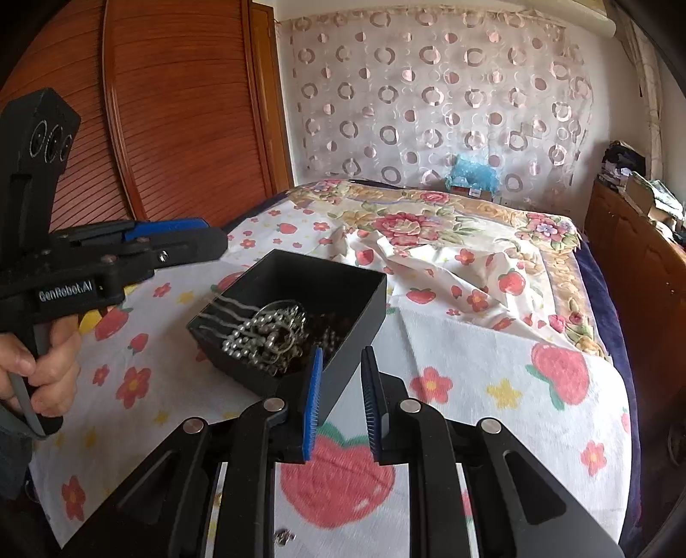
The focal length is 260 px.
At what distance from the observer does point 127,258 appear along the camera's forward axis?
84 millimetres

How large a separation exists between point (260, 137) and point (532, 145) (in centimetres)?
172.3

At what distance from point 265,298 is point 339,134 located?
199.5cm

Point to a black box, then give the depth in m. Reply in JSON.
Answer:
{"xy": [314, 283], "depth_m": 0.262}

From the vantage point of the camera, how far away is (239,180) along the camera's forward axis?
3.537ft

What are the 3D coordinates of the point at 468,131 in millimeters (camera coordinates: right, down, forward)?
(887, -1101, 1455)

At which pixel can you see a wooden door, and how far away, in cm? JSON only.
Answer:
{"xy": [185, 112], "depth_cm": 69.4}

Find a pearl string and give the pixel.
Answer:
[262,339]

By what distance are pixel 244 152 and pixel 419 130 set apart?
125.1cm

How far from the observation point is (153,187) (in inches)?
27.45

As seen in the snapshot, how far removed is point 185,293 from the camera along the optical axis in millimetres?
326

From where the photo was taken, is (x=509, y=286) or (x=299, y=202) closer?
(x=509, y=286)

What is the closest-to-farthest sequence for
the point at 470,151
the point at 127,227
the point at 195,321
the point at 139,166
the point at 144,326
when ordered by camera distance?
the point at 127,227 < the point at 195,321 < the point at 144,326 < the point at 139,166 < the point at 470,151

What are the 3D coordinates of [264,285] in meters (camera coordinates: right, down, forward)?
(-0.081, -0.004, 0.270)

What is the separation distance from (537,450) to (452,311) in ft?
1.579

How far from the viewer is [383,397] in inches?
3.29

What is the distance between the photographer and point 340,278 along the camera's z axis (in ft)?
0.807

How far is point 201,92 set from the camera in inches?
28.18

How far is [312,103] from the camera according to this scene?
5.695 ft
